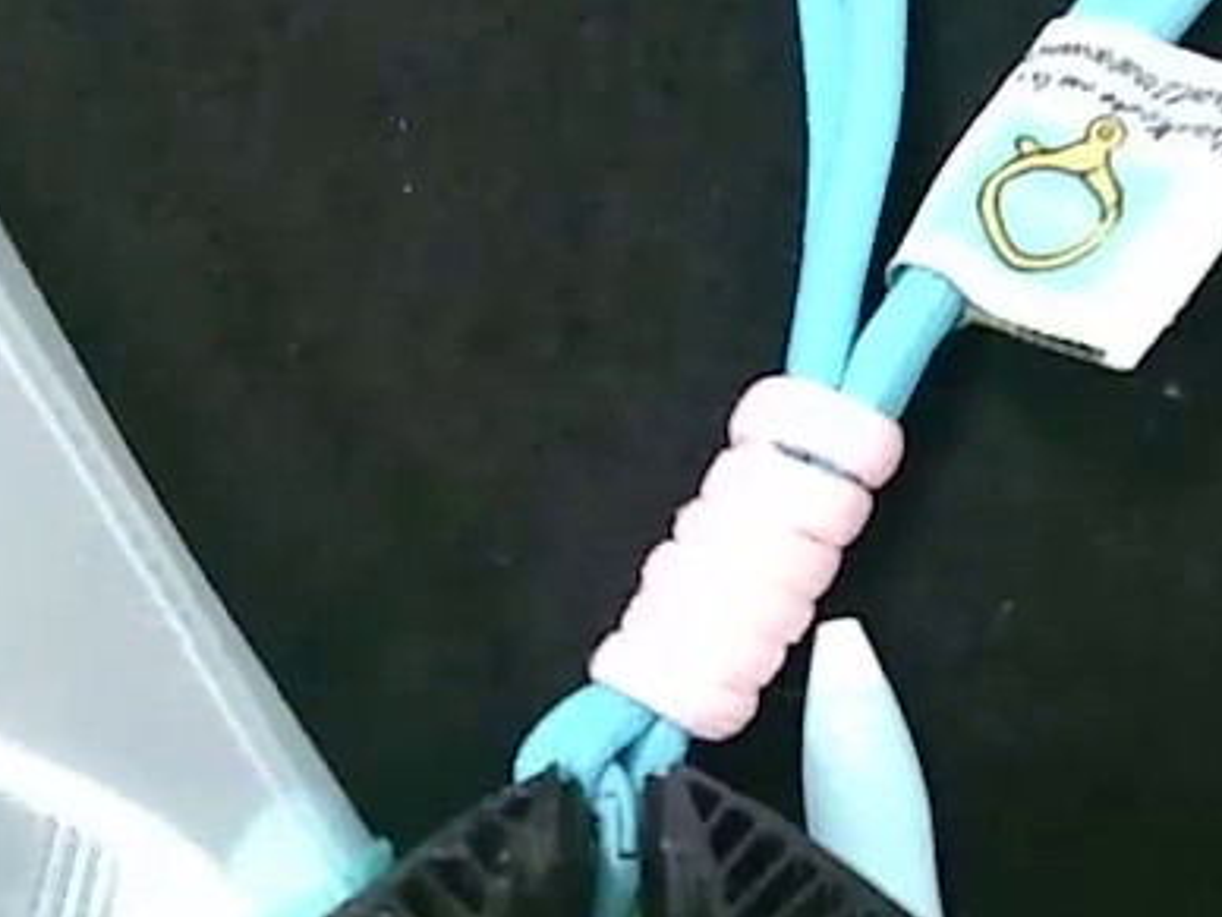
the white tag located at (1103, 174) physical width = 2.6 centimetres
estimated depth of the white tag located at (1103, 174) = 13.6 centimetres
